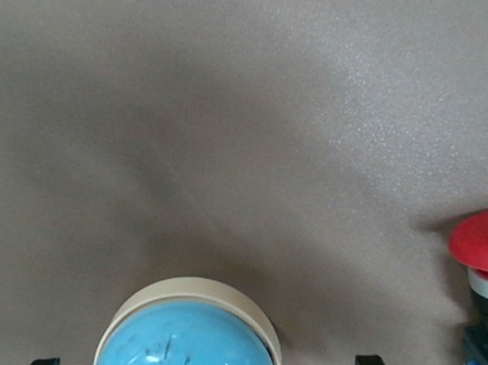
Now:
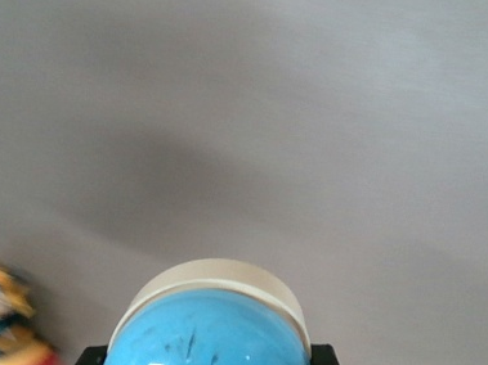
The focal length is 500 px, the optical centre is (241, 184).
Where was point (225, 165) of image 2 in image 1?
out of view
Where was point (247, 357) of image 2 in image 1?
moved
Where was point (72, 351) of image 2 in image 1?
out of view
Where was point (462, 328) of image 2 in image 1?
[230, 191]
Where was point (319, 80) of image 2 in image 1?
out of view
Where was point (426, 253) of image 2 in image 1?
[190, 16]
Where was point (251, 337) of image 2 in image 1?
moved
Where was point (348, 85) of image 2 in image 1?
out of view
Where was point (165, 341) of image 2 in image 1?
moved
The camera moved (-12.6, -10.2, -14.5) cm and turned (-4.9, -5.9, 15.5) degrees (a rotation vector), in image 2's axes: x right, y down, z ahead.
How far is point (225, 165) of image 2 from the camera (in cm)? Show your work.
Match in image 1: out of view, so can't triangulate
Depth by eye ~ 28.9 cm
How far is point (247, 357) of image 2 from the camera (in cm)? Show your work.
Match in image 1: it moved, so can't triangulate
Depth by eye ~ 12.1 cm
